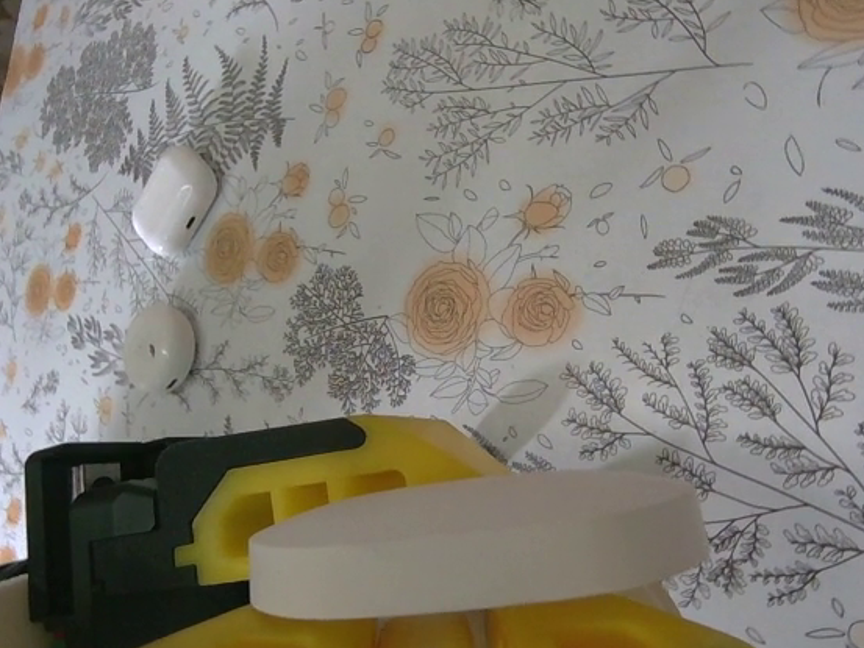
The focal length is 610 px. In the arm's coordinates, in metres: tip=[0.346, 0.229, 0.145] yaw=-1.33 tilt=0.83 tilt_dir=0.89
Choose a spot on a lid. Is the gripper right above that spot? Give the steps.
Lid: pixel (481, 545)
Where the gripper would land: (431, 594)
Gap right in the image ≈ 0.021 m
Gap up in the image ≈ 0.010 m
Image right, in the arm's axes = (cos(yaw), sin(yaw)) = (cos(-1.33), sin(-1.33)) = (0.238, -0.971)
Image up, in the arm's axes = (-sin(yaw), cos(yaw)) = (0.971, 0.238)
Move = gap right · image right + gap up · image up = 0.021 · (0.238, -0.971) + 0.010 · (0.971, 0.238) = (0.015, -0.018) m
Goal = tip + move = (0.346, 0.229) + (0.015, -0.018) = (0.361, 0.211) m
Length of the move = √(0.015² + (-0.018)²) = 0.023 m
Lined up (within 0.02 m)? 0.023 ≥ 0.02, so no
